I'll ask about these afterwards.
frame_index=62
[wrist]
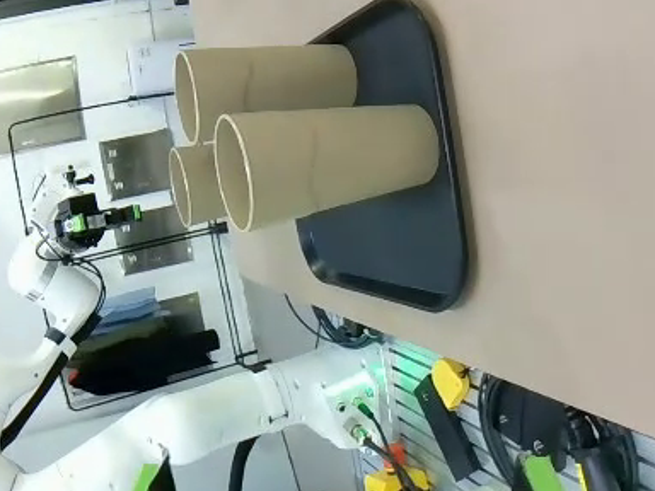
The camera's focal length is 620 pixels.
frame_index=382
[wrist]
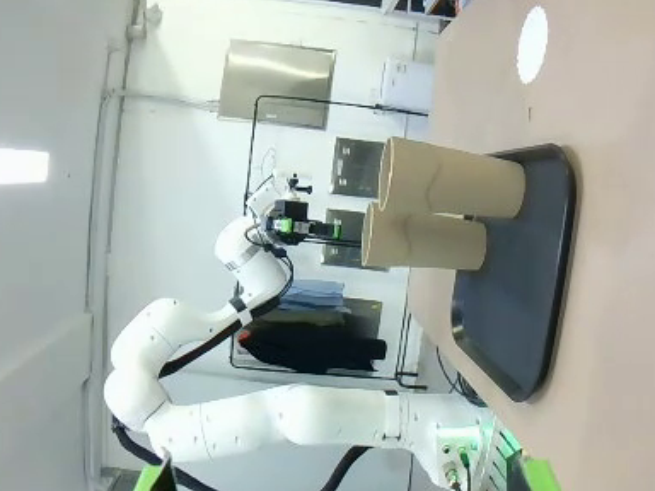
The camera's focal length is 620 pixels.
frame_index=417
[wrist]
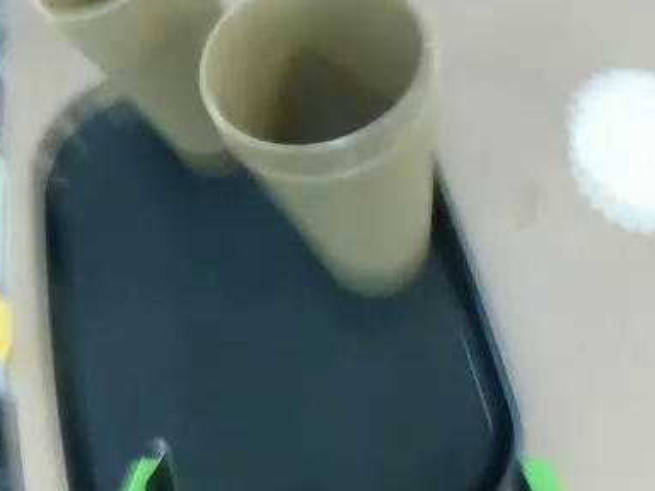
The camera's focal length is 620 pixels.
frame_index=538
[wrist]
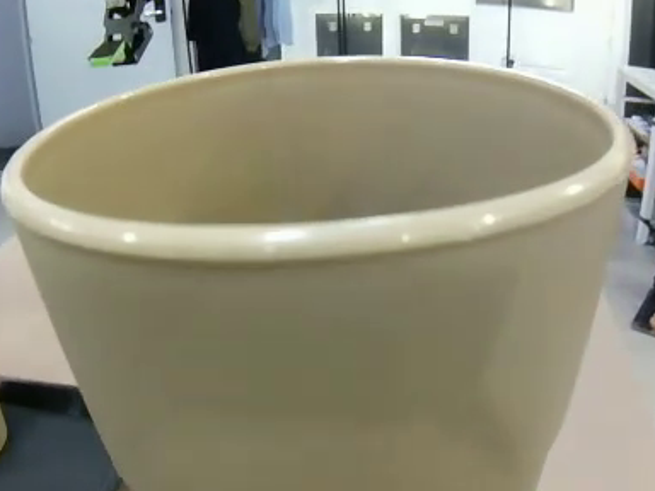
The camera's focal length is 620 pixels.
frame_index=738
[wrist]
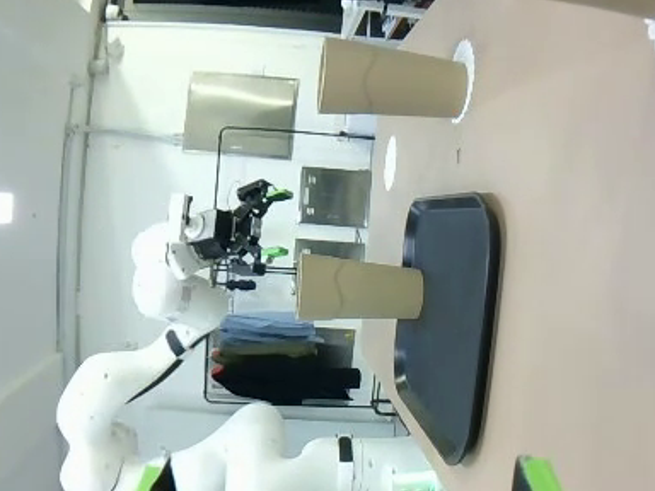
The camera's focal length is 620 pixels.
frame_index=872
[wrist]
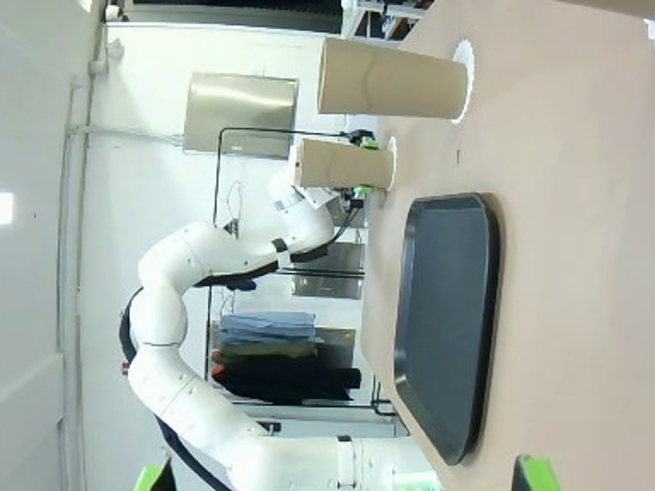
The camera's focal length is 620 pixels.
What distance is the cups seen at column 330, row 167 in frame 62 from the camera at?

approximately 42.9 centimeters

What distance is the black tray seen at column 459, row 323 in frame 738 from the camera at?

approximately 60.7 centimeters

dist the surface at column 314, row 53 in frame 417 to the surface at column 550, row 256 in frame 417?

approximately 17.3 centimeters

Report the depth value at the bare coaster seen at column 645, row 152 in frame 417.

approximately 34.2 centimeters

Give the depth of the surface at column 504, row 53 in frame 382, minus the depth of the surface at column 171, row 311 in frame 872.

-32.0 centimeters

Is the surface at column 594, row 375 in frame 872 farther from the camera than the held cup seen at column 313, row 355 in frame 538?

yes

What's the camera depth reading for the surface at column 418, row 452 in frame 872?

approximately 106.9 centimeters

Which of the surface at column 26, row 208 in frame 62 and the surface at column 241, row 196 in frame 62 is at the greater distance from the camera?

the surface at column 26, row 208 in frame 62

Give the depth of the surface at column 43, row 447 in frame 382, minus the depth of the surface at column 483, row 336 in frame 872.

290.3 centimeters

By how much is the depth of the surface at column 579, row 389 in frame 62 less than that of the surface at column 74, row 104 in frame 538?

353.5 centimeters

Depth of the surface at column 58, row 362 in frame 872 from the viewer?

approximately 394.0 centimeters

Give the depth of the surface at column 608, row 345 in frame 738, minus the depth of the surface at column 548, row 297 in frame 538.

27.5 centimeters

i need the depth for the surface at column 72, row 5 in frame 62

approximately 385.6 centimeters

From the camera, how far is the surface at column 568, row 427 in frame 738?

approximately 37.1 centimeters

